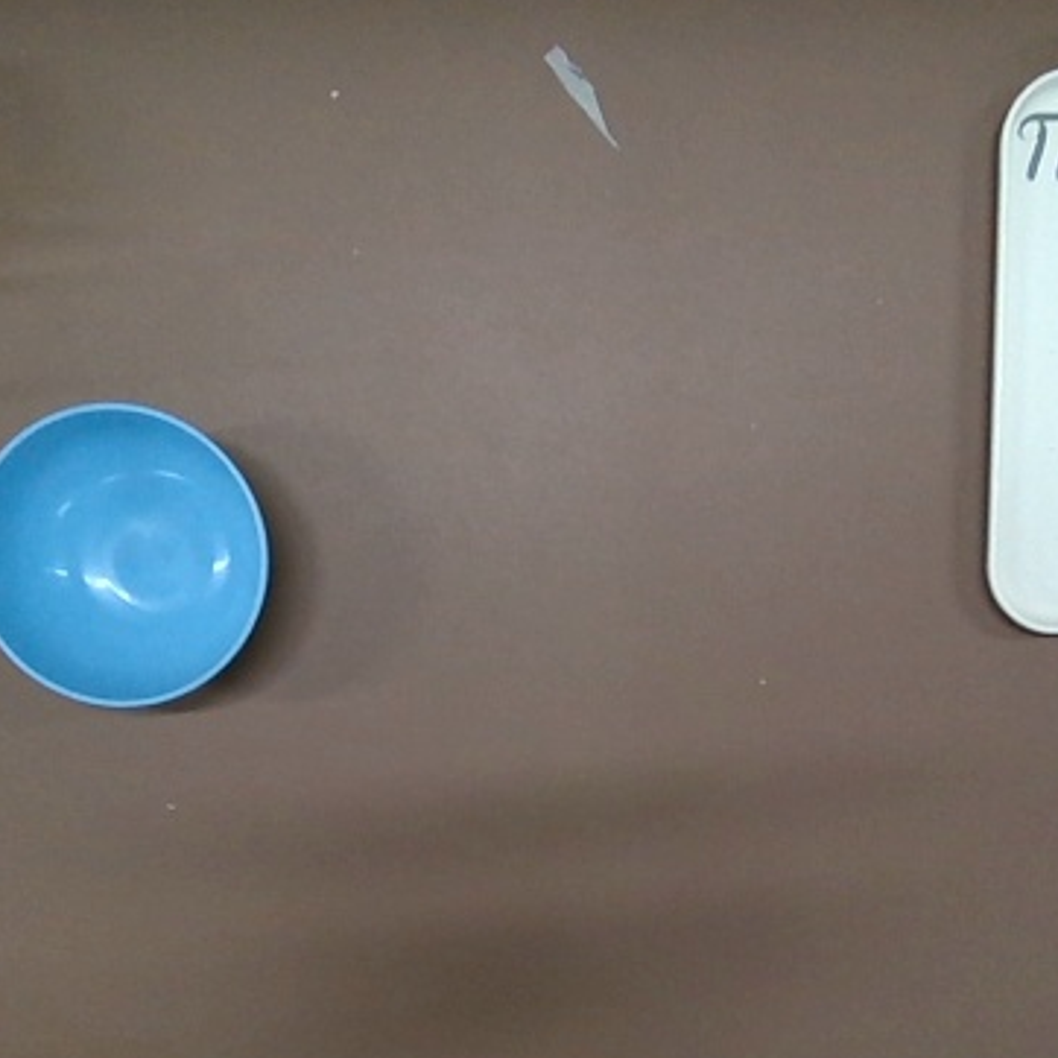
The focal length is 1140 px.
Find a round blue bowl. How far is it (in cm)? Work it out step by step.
Pixel: (121, 562)
Endpoints: (116, 404), (116, 705)
Size in the image = 705 - 404 = 301 px
True size ≈ 13.6 cm
Distance from the camera = focal length · true size / size in the image = 1140 · 13.6 / 301 = 51.5 cm
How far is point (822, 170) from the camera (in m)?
0.531
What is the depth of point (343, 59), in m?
0.521
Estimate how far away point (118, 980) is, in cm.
57.3
